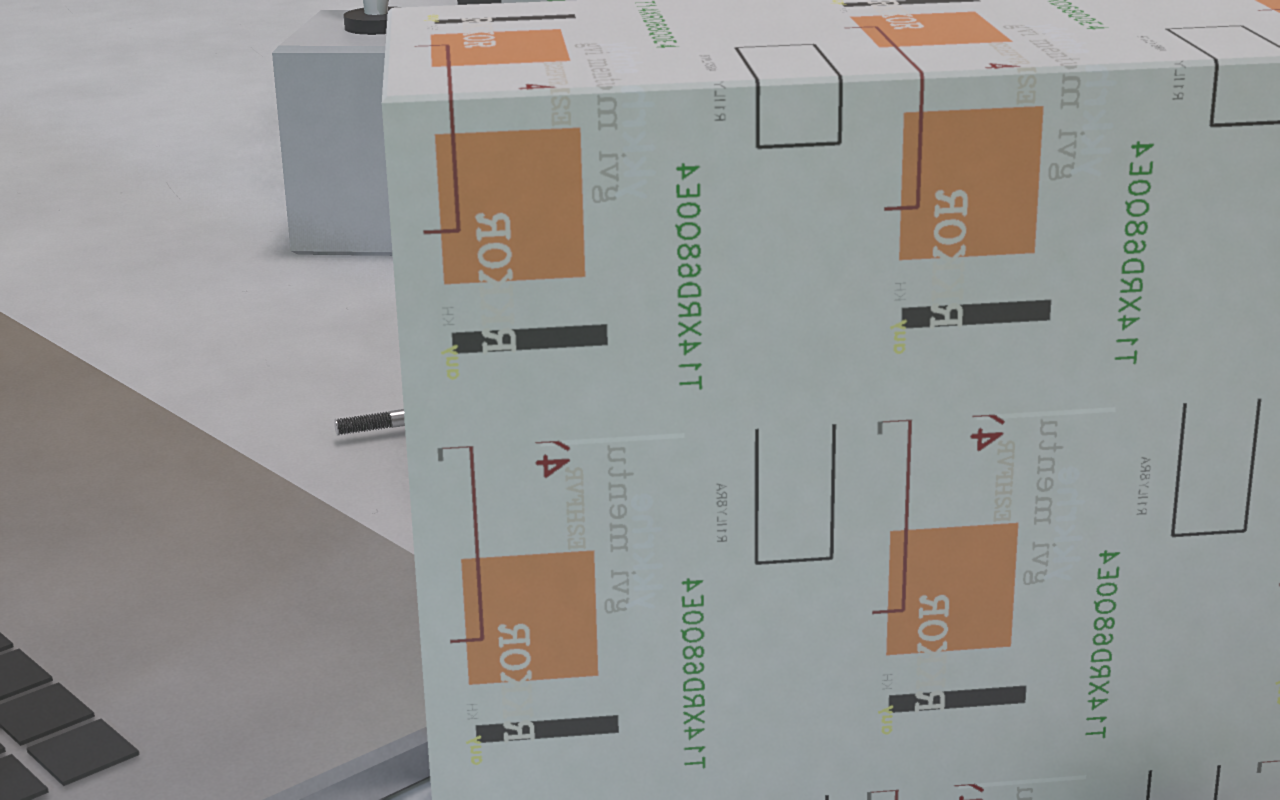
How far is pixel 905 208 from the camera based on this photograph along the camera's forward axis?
0.965ft

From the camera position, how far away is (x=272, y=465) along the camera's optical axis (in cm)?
54.1

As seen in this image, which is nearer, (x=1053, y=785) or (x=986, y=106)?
(x=986, y=106)

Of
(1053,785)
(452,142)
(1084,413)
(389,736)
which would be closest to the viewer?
(452,142)

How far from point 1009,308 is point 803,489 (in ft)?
0.14

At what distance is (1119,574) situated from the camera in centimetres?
32.2

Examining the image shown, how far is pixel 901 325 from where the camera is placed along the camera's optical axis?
301 mm

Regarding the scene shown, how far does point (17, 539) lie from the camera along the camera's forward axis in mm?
475

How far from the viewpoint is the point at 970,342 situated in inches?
11.95

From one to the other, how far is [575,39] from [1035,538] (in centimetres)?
10.8

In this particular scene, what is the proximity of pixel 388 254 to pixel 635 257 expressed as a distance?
421mm

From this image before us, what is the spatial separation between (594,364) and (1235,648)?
0.394ft

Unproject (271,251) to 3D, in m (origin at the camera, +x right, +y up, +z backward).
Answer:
(-0.132, 0.053, -0.711)

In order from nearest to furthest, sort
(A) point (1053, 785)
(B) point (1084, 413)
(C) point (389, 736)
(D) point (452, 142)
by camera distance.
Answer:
(D) point (452, 142) < (B) point (1084, 413) < (A) point (1053, 785) < (C) point (389, 736)

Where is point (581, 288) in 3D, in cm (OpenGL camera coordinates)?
(-0.9, 1.7, -29.4)

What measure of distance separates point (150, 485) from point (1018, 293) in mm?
273

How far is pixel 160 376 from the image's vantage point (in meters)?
0.60

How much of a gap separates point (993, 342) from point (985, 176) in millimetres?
27

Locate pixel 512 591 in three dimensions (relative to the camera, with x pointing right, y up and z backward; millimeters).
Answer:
(-20, -30, -312)

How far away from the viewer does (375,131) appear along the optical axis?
0.68 metres

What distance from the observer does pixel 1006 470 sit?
0.31m

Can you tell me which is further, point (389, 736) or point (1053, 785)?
point (389, 736)

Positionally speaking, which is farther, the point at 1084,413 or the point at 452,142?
the point at 1084,413
